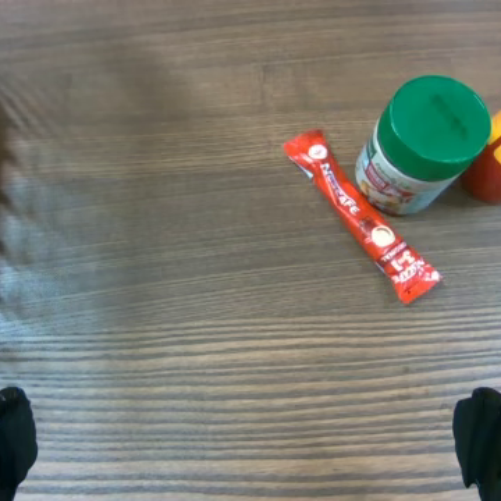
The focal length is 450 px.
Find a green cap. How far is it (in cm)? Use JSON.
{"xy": [434, 127], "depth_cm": 28.0}
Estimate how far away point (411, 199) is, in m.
0.322
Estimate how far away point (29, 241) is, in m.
0.336
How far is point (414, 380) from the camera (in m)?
0.313
